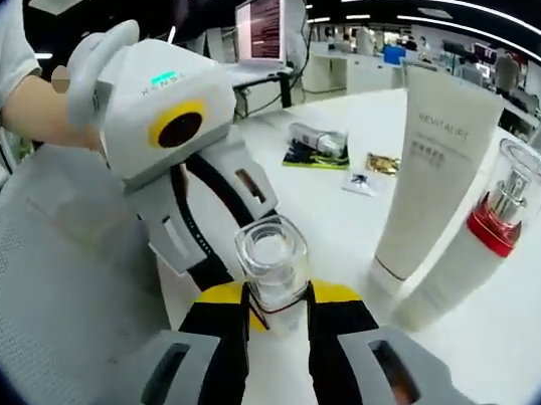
Between the spot at pixel (311,87) and the spot at pixel (284,105), the nearer to the camera turns out to be the spot at pixel (284,105).
The distance from the camera to the spot at pixel (269,24) is 425 millimetres.
Along the camera's viewing axis, the spot at pixel (356,323) is 66 millimetres out.
Along the camera's viewing axis, the spot at pixel (175,154) is 101 millimetres out.
